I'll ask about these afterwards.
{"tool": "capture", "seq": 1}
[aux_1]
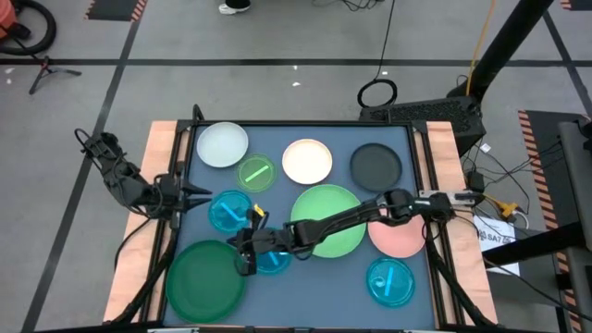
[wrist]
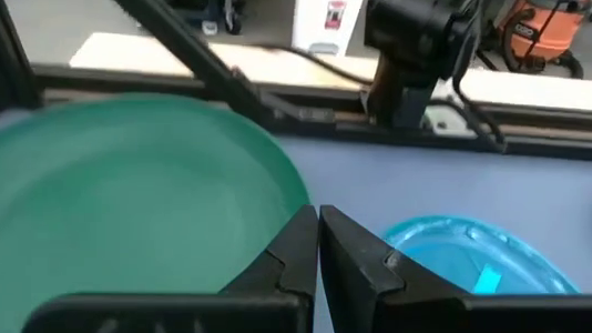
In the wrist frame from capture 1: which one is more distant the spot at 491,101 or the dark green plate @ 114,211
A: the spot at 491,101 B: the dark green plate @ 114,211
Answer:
A
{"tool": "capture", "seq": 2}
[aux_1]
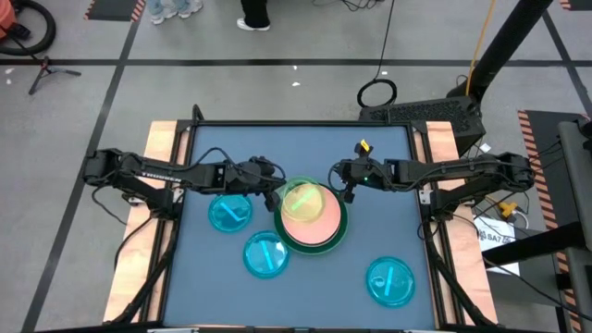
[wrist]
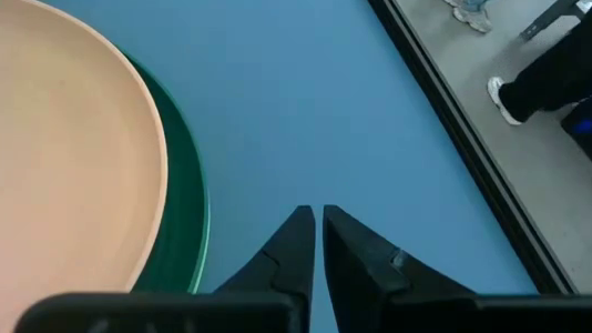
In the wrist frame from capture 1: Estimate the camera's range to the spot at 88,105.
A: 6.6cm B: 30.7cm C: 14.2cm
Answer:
B
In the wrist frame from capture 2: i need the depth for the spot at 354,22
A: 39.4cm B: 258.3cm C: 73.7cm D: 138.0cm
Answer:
A
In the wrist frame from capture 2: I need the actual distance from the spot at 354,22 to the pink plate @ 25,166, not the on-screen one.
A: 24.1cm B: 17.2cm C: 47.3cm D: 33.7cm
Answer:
D
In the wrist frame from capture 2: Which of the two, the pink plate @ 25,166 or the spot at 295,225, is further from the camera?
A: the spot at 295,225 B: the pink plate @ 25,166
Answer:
B
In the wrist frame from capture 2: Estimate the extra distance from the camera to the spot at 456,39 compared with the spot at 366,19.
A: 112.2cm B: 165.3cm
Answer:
B
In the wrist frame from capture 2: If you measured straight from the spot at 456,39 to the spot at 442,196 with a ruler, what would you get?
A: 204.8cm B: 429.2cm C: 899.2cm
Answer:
A
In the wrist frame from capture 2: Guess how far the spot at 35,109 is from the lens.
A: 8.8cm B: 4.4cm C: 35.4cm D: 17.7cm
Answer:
D
